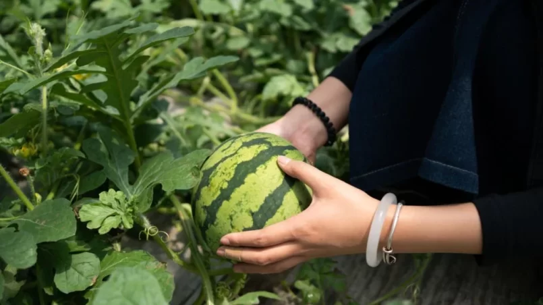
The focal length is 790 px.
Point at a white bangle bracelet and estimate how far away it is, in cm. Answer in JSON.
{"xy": [376, 231], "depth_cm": 74.6}
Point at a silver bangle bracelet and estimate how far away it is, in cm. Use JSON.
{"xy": [388, 245], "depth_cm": 75.4}
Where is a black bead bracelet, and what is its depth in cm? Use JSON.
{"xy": [320, 117], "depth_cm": 93.2}
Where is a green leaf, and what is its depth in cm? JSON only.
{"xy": [148, 170], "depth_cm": 81.2}
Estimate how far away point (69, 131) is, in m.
0.99
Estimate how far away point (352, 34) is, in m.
1.17
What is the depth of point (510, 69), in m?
0.77
